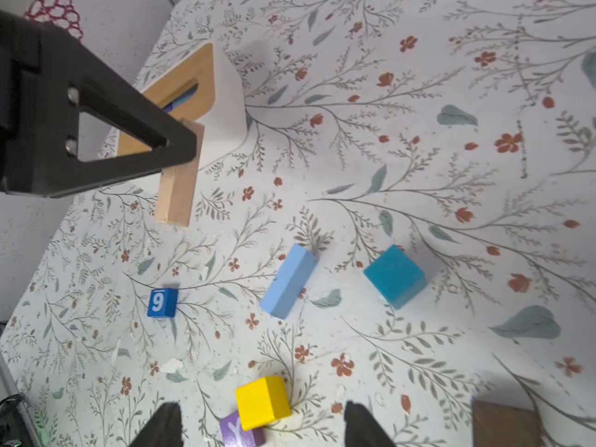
depth at the yellow cube at (263,405): 23.3 centimeters
the yellow cube at (263,405) width: 3.9 centimeters
